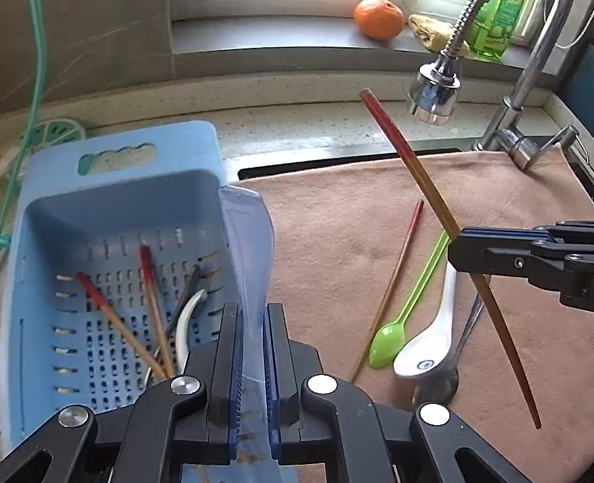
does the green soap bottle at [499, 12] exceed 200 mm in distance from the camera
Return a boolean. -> true
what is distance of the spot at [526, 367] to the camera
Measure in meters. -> 0.279 m
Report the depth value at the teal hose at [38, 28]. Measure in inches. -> 7.2 in
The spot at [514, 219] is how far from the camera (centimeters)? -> 37.7 cm
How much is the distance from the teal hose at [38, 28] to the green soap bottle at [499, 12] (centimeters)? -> 64.7 cm
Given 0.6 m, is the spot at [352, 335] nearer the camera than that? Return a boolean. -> true
